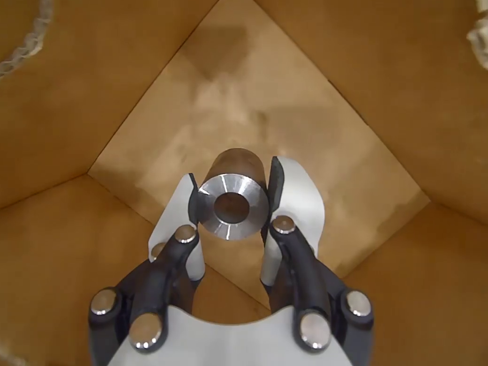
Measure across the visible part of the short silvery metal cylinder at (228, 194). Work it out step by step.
Real size ≈ 3.3 cm
Edge pixels: (198, 194), (266, 194)
Apparent size = 266 - 198 = 68 px
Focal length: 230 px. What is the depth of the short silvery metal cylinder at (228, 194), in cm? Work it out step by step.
Distance from the camera = focal length * real size / apparent size = 230 * 3.3 / 68 = 11.2 cm
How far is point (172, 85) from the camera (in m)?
0.204
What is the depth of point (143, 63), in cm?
16.1
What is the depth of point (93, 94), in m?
0.138
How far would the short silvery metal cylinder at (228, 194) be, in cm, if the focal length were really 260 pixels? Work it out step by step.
Distance from the camera = focal length * real size / apparent size = 260 * 3.3 / 68 = 12.6 cm
